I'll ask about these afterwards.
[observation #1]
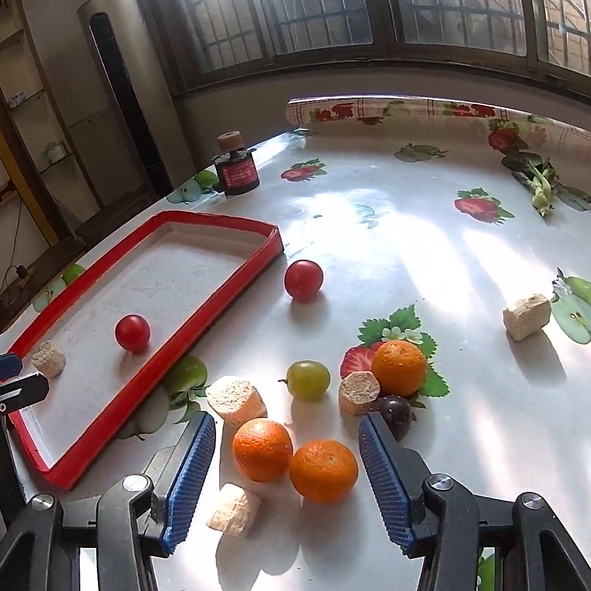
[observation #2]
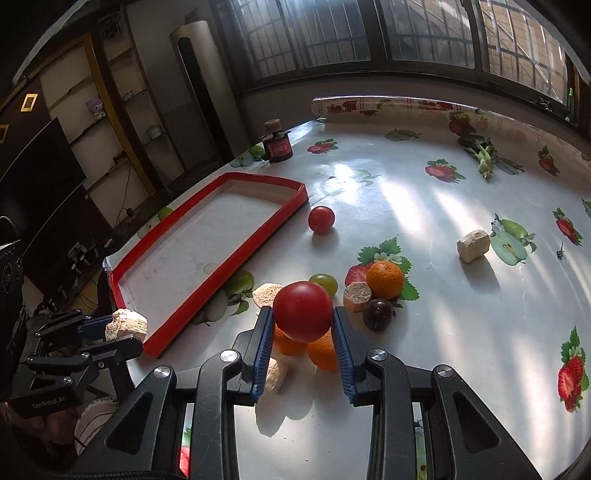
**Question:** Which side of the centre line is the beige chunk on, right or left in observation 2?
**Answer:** Right.

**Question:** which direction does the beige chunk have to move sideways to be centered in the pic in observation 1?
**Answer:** Left.

